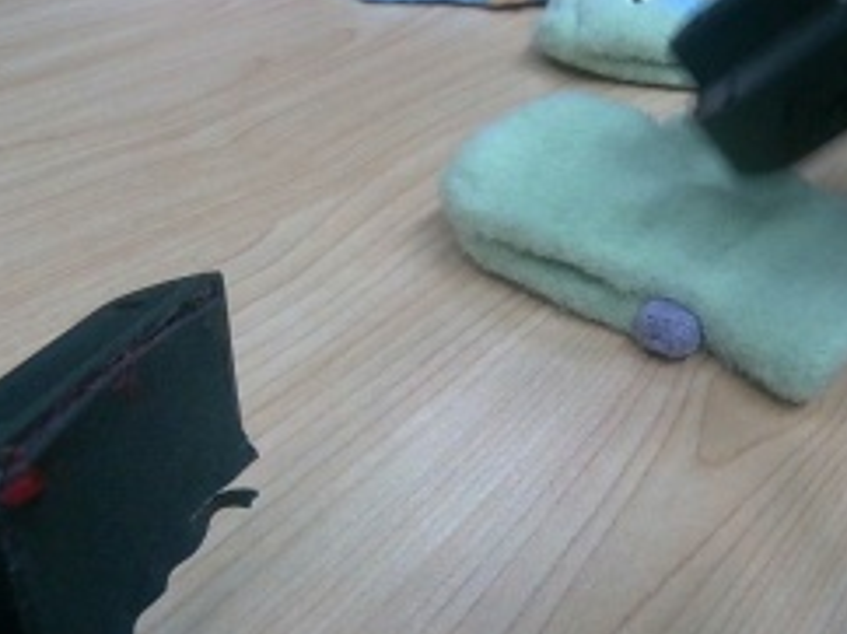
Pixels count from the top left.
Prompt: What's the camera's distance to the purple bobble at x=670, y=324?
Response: Approximately 172 millimetres.

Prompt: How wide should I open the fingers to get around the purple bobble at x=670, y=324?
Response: It's about 15 millimetres across.

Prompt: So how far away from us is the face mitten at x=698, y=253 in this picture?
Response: Maybe 181 millimetres.

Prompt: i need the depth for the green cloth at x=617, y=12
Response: Its depth is about 287 millimetres.

